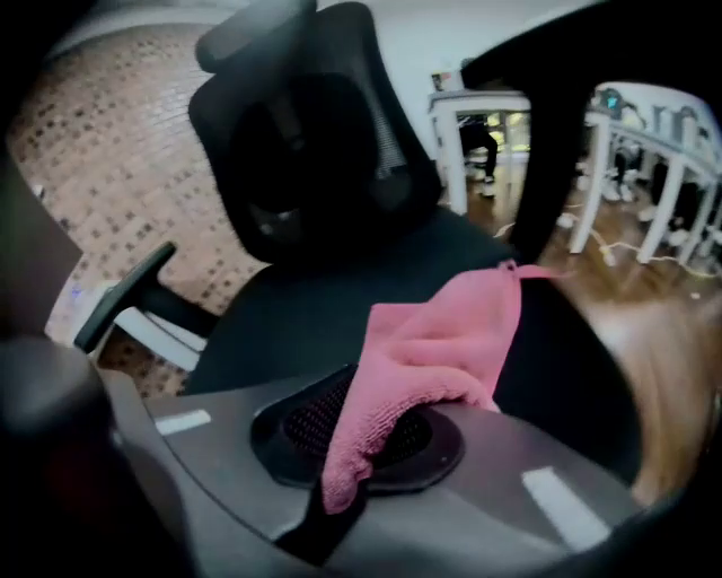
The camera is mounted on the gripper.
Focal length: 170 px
- does the surface at (279, 228) exceed 200 millimeters in distance from the camera
(a) No
(b) Yes
- b
- does the surface at (495, 252) exceed 400 millimeters in distance from the camera
(a) Yes
(b) No
- b
- does the surface at (289, 225) exceed 860 millimeters in distance from the camera
(a) Yes
(b) No
- b
- does the surface at (442, 277) exceed 300 millimeters in distance from the camera
(a) No
(b) Yes
- a
- does the surface at (297, 225) exceed 900 millimeters in distance from the camera
(a) No
(b) Yes
- a
